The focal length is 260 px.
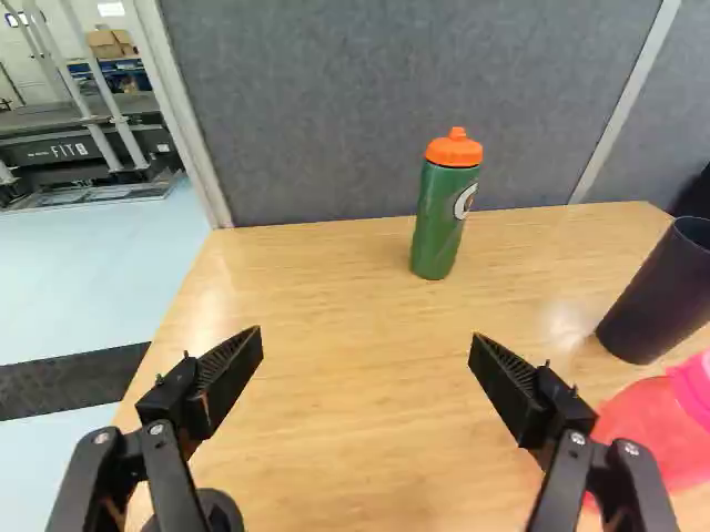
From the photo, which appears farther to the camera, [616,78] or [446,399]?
[616,78]

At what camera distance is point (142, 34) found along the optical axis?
0.35m

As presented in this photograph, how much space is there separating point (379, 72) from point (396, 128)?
9.3 cm

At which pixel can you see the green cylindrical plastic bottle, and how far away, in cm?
(439, 221), 36.6 cm

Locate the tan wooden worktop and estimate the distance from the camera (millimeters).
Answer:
(344, 398), 296 millimeters

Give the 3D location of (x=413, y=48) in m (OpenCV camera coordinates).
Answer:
(0.081, -0.377, 0.430)

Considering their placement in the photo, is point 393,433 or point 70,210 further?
point 70,210

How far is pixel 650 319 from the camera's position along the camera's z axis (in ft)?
0.94

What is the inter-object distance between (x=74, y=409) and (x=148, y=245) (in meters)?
1.09

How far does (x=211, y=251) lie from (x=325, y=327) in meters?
0.29

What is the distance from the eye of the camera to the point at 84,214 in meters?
2.01

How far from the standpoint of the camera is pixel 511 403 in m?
0.13

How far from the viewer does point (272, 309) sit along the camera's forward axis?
39.2 centimetres

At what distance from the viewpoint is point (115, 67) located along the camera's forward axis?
3.64 m

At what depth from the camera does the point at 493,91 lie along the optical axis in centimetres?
49.1

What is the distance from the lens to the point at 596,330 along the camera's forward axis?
0.36 meters

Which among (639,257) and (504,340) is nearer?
(504,340)

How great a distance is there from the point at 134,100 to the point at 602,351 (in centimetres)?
329.4

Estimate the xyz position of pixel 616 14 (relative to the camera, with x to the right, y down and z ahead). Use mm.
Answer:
(445, -461, 433)
